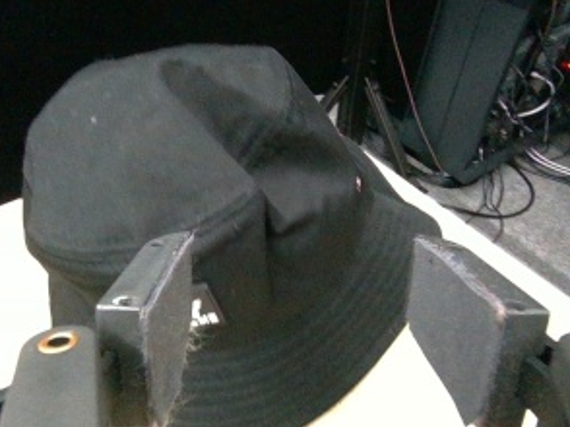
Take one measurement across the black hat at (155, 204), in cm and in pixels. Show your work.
Physical size ~ 23.1 cm
Edges: (56, 95), (335, 400)
Apparent size = sqrt((335 - 56)**2 + (400 - 95)**2) = 413 px
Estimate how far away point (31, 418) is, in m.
0.05
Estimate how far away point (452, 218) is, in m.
0.48
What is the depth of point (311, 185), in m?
0.22
